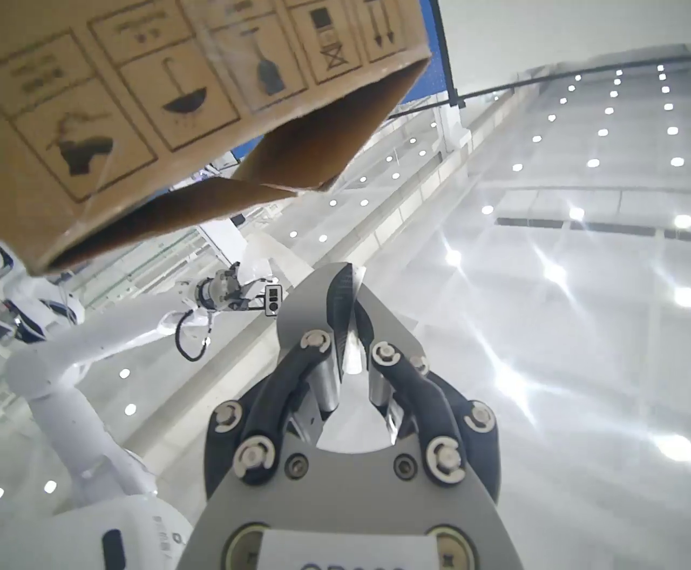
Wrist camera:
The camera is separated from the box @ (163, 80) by 0.3ft.
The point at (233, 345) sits 17.9ft from the camera.
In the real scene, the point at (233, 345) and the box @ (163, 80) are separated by 20.0ft, point to point.
